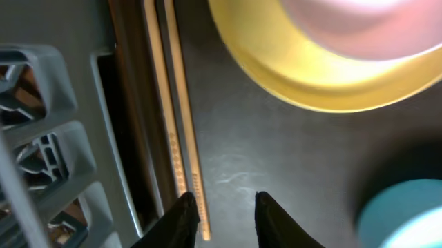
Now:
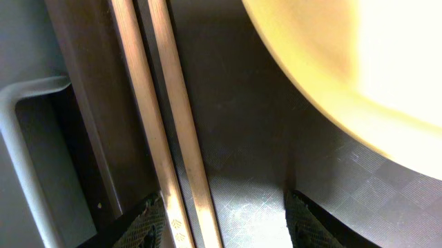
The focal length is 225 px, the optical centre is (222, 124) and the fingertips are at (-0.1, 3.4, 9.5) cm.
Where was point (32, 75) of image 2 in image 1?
[100, 46]
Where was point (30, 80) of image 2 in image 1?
[99, 49]
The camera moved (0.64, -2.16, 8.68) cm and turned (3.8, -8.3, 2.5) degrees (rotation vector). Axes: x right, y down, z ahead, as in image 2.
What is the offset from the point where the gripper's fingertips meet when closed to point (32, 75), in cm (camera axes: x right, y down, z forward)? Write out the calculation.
Same point in image 1: (100, 46)
Lens distortion: small
With the camera's turn undone = (100, 46) rotated by (-3.8, 8.3, -2.5) degrees = (139, 71)
Shift in x = 139 − 32 = 107 px
Pixels from centre = 139 − 222 = -83 px
Depth = (focal length × move right − pixels from centre × move ahead) ÷ shift = (225 × 0.64 − (-83) × 8.68) ÷ 107 = (144 − (-720.44)) ÷ 107 = 864.44 ÷ 107 = 8.1 cm
Right of the camera = (x − centre x) × depth ÷ focal length = (32 − 222) × 8.1 ÷ 225 = -6.8 cm
Down from the camera = (y − centre y) × depth ÷ focal length = (75 − 124) × 8.1 ÷ 225 = -1.8 cm
From the fingertips = (right, down, depth) − fingertips = (-6.8, -1.8, 8.1) − (-0.1, 3.4, 9.5) = (-6.7, -5.2, -1.4) cm
Between the fingers? no
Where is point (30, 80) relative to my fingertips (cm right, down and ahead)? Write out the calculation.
Same point in image 1: (99, 49)
Lens distortion: small
With the camera's turn undone = (99, 49) rotated by (-3.8, 8.3, -2.5) degrees = (138, 74)
Shift in x = 138 − 30 = 108 px
Pixels from centre = 138 − 222 = -84 px
Depth = (focal length × move right − pixels from centre × move ahead) ÷ shift = (225 × 0.64 − (-84) × 8.68) ÷ 108 = (144 − (-729.12)) ÷ 108 = 873.12 ÷ 108 = 8.1 cm
Right of the camera = (x − centre x) × depth ÷ focal length = (30 − 222) × 8.1 ÷ 225 = -6.9 cm
Down from the camera = (y − centre y) × depth ÷ focal length = (80 − 124) × 8.1 ÷ 225 = -1.6 cm
From the fingertips = (right, down, depth) − fingertips = (-6.9, -1.6, 8.1) − (-0.1, 3.4, 9.5) = (-6.8, -5.0, -1.4) cm
Between the fingers? no
